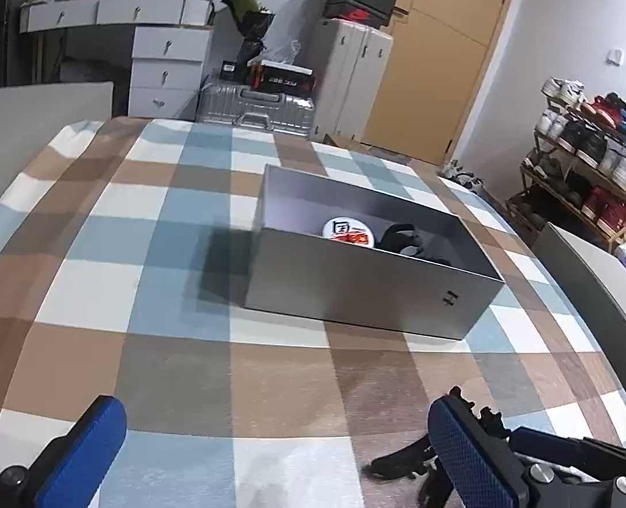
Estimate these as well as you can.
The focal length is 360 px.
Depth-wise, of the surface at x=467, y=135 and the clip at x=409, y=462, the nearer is the clip at x=409, y=462.
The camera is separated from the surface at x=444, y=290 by 239 mm.
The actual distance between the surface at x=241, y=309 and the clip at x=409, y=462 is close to 142 mm.
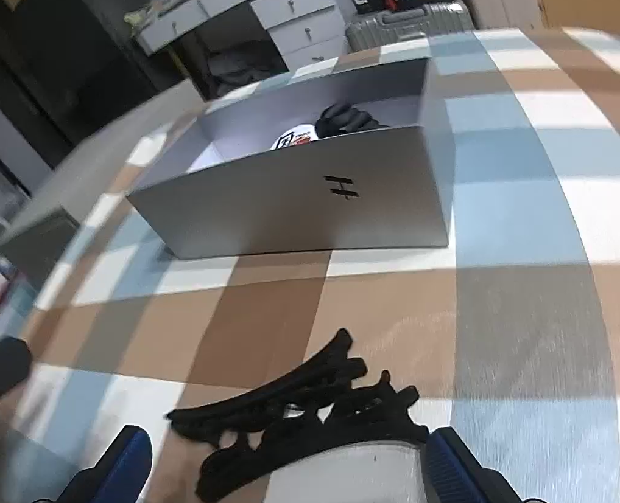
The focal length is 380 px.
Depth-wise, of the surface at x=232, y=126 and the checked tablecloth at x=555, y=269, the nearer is the checked tablecloth at x=555, y=269.
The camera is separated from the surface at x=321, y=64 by 497 mm.
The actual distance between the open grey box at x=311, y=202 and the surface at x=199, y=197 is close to 63 mm.
